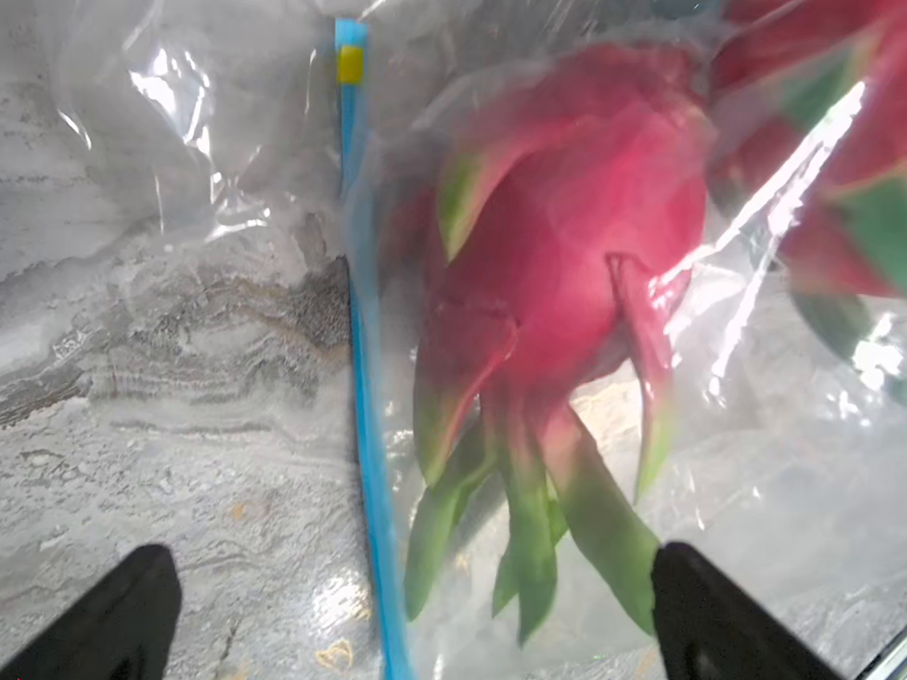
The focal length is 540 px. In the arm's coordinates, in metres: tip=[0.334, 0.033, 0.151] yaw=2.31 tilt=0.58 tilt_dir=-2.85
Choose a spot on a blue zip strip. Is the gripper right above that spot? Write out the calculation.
Blue zip strip: pixel (348, 30)
Going straight down, the gripper lands at: (333, 416)
Error right in the image: about 0.005 m
Error up in the image: about 0.155 m
Image right, in the arm's axes = (cos(yaw), sin(yaw)) = (cos(2.31), sin(2.31)) = (-0.674, 0.739)
Image up, in the arm's axes = (-sin(yaw), cos(yaw)) = (-0.739, -0.674)
Move = error right * image right + error up * image up = 0.005 * (-0.674, 0.739) + 0.155 * (-0.739, -0.674) = (-0.118, -0.101) m
New position = tip + move = (0.334, 0.033) + (-0.118, -0.101) = (0.216, -0.068) m
Length of the move = sqrt((-0.118)^2 + (-0.101)^2) = 0.155 m
Lined up (within 0.02 m)? 0.155 >= 0.02, so no
